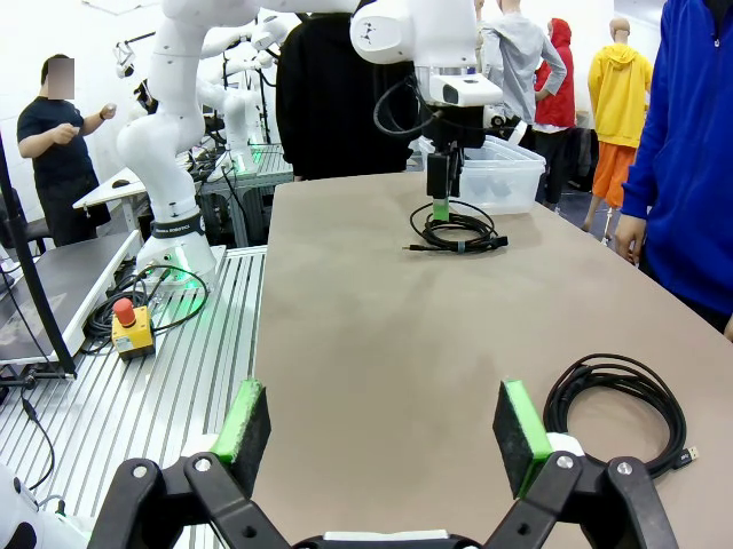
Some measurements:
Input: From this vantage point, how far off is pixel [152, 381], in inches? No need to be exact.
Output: About 24 inches.
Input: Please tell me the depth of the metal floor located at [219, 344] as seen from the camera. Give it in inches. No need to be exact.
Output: About 28 inches.
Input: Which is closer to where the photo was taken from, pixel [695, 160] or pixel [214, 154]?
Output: Pixel [695, 160].
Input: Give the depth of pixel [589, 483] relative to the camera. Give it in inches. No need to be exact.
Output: About 4 inches.
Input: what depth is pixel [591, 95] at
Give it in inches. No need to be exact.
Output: About 99 inches.
